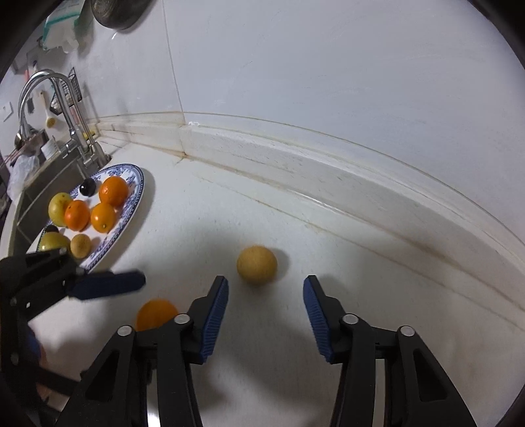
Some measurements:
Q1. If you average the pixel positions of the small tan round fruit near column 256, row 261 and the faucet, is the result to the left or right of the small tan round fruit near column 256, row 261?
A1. left

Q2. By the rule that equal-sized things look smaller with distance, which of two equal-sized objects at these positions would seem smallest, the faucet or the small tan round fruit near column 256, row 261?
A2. the faucet

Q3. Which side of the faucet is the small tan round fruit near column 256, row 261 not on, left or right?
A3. left

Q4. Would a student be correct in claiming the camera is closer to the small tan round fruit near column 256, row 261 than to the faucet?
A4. yes

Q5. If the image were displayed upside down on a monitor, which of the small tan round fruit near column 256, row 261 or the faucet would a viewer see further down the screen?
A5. the faucet

